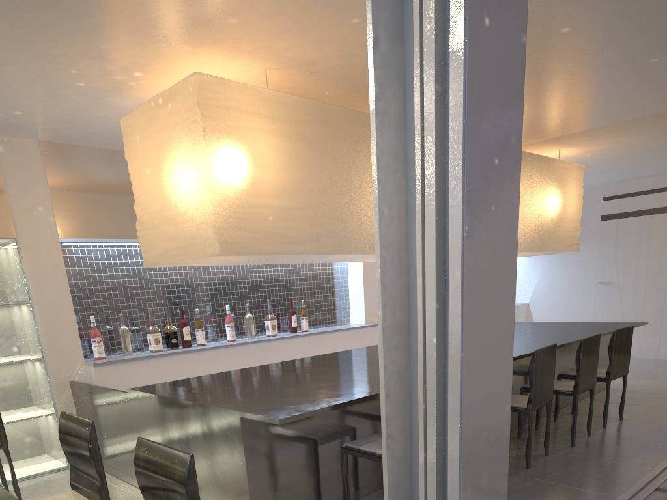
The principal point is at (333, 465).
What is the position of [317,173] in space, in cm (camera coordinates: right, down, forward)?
(-5, -87, 160)

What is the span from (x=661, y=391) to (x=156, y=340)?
2636mm

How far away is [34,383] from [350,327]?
170 cm

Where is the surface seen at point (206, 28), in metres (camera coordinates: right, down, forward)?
(-0.29, -0.99, 1.22)

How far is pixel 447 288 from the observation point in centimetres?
78

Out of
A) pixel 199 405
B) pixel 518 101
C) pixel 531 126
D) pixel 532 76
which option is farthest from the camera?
pixel 531 126

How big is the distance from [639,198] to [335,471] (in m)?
3.55

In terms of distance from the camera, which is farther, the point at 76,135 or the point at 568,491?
the point at 76,135

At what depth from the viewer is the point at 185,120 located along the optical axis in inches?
53.6

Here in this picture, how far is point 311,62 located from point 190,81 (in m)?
0.35

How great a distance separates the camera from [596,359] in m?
2.10

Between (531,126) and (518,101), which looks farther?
(531,126)

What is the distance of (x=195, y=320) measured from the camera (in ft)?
8.72

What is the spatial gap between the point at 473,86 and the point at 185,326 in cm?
206

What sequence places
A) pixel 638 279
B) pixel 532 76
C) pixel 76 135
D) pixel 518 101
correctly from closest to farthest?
1. pixel 518 101
2. pixel 532 76
3. pixel 76 135
4. pixel 638 279

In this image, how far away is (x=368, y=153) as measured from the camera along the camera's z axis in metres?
1.73

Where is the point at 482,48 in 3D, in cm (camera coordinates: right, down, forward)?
(19, -52, 67)

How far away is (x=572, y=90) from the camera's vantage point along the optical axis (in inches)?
70.8

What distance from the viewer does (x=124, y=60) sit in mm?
1352

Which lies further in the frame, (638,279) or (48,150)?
(638,279)

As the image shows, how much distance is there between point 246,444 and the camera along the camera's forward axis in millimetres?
1372

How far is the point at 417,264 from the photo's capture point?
0.78 metres

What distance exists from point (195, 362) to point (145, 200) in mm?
927
